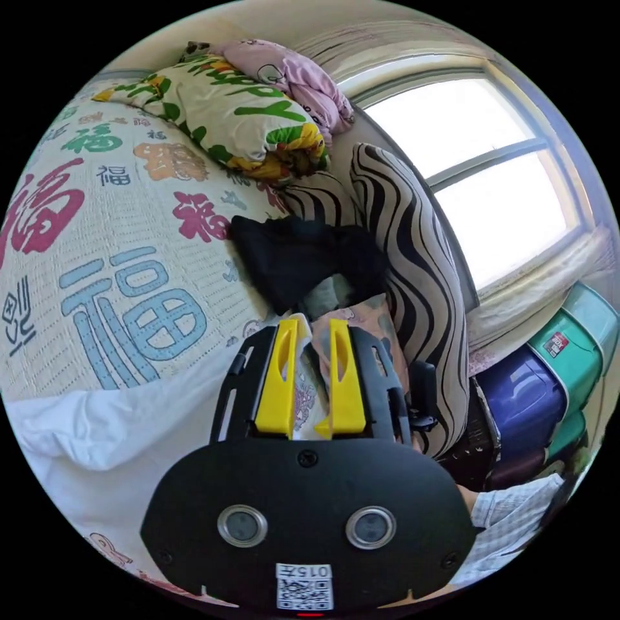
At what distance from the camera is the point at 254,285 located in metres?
0.301

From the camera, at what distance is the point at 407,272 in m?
0.416

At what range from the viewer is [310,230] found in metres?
0.421

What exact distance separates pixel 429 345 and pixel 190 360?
0.469m

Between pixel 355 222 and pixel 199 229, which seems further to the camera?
pixel 355 222

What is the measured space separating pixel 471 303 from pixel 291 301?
41.48 inches

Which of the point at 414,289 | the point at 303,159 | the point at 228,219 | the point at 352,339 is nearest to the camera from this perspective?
the point at 352,339

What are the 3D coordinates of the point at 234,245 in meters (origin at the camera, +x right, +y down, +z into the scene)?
(-0.147, -0.132, 0.303)

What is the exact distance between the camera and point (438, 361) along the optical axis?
1.217 ft

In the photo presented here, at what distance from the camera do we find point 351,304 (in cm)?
42.3

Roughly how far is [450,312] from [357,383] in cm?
44.9

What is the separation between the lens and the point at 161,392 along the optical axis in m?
0.127

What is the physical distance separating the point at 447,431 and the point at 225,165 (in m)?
1.006

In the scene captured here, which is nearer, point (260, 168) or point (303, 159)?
point (260, 168)

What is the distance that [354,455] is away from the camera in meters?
0.046

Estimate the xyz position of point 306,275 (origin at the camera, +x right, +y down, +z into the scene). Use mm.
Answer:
(-14, -79, 341)

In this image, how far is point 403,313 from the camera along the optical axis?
42.6 cm

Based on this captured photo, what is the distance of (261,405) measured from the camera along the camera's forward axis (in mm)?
67

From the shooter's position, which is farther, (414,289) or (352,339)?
(414,289)

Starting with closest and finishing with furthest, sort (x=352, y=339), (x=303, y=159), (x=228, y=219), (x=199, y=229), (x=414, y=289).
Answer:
(x=352, y=339), (x=199, y=229), (x=228, y=219), (x=414, y=289), (x=303, y=159)

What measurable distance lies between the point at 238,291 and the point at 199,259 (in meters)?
0.078

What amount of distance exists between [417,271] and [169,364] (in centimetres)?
50.6

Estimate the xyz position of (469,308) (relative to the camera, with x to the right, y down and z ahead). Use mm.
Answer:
(889, -47, 802)
